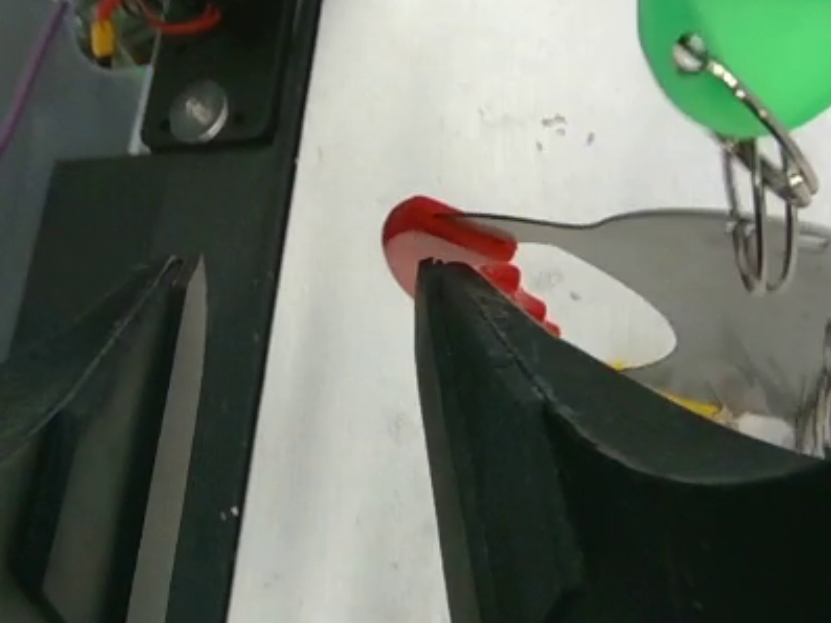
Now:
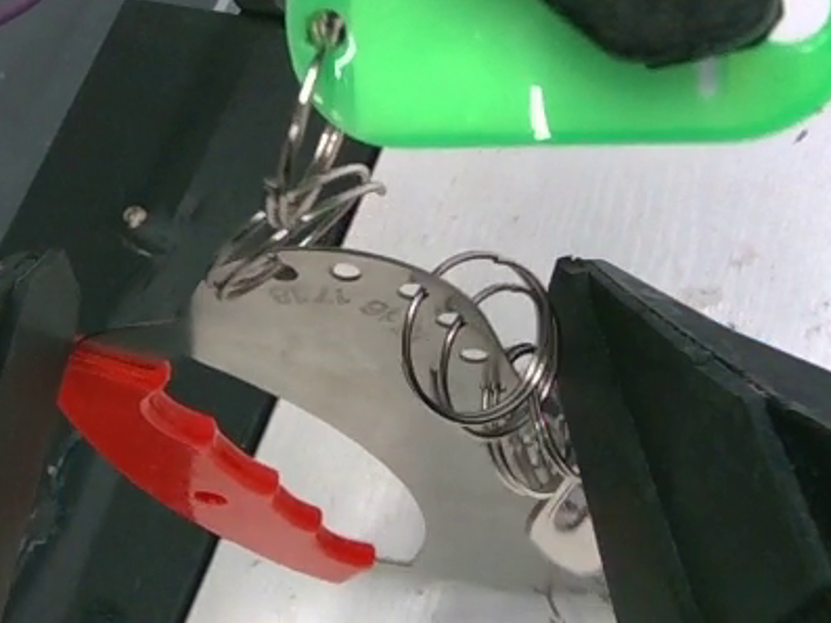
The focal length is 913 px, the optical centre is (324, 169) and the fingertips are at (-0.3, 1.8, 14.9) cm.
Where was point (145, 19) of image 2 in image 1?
[74, 175]
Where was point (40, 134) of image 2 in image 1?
[10, 291]
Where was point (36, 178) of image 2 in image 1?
[17, 326]
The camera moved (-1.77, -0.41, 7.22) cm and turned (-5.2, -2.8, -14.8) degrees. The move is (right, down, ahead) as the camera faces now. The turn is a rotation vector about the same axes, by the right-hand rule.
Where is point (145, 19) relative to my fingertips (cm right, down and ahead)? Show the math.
Match in image 1: (74, 175)
Lens distortion: small
Without the rotation = (74, 175) rotated by (5.2, 2.8, 14.8) degrees = (137, 35)
Parallax in y = 35 - 19 = 16 px
Pixels from centre = 35 - 169 = -134 px
Depth = (focal length × move down - pixels from centre × move ahead) / parallax = (913 × (-0.41) - (-134) × 7.22) / 16 = (-374.33 - (-967.48)) / 16 = 593.15 / 16 = 37.1 cm
Right of the camera = (x - centre x) × depth / focal length = (145 - 324) × 37.1 / 913 = -7.3 cm
Down from the camera = (y - centre y) × depth / focal length = (19 - 169) × 37.1 / 913 = -6.1 cm
Offset = (right, down, depth) - fingertips = (-7.3, -6.1, 37.1) - (-0.3, 1.8, 14.9) = (-7.0, -7.9, 22.2) cm
Between the fingers? no
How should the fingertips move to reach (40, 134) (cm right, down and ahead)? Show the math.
Match in image 1: (10, 291)
Lens distortion: small, but the point shifts too little to triangulate reliably
Estimated depth ≈ 36.7 cm
Right of the camera = (x - centre x) × depth / focal length = (40 - 324) × 36.7 / 913 = -11.4 cm
Down from the camera = (y - centre y) × depth / focal length = (134 - 169) × 36.7 / 913 = -1.4 cm
Offset = (right, down, depth) - fingertips = (-11.4, -1.4, 36.7) - (-0.3, 1.8, 14.9) = (-11.1, -3.2, 21.8) cm
Between the fingers? no
